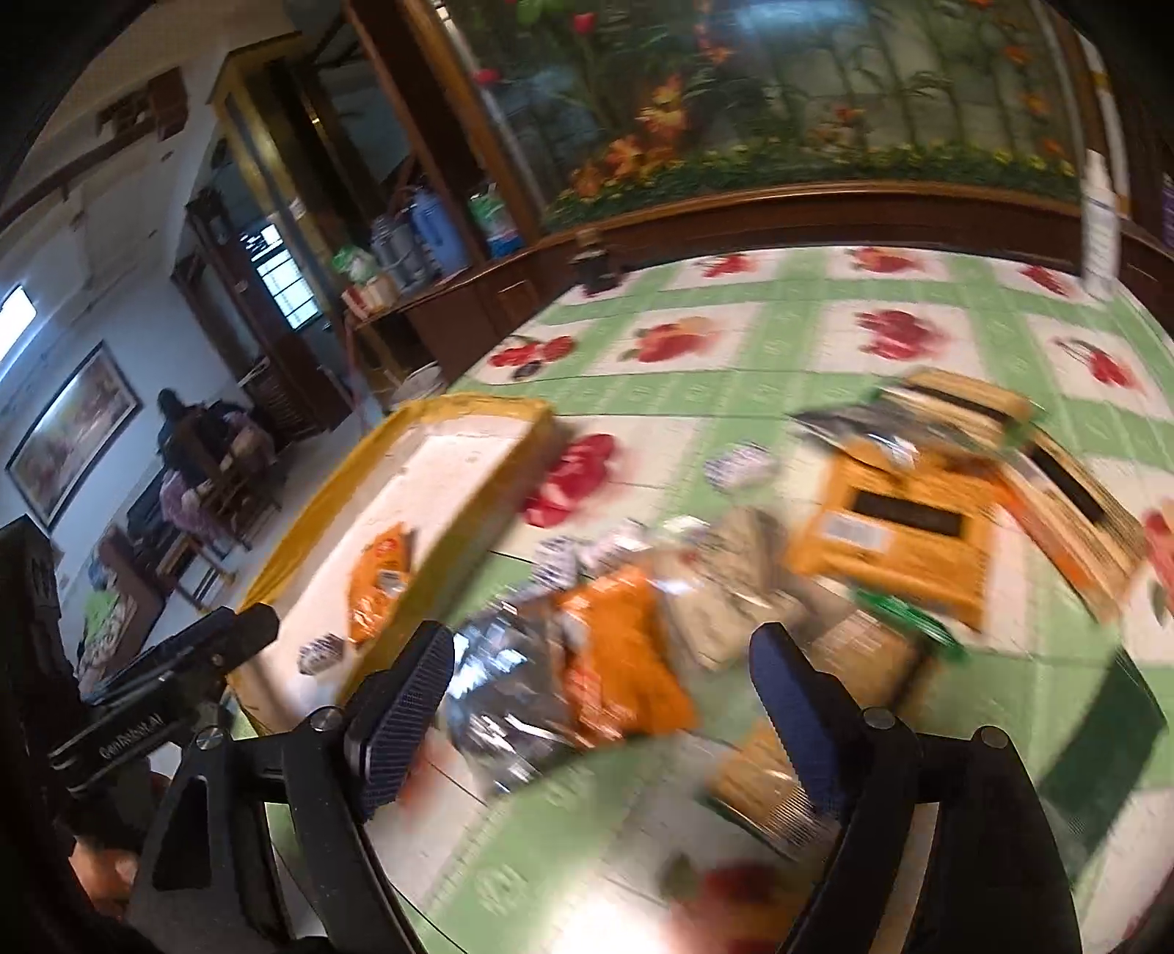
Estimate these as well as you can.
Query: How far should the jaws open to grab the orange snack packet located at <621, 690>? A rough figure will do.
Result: About 4 cm.
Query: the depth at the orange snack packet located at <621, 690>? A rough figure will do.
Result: It's about 16 cm away.
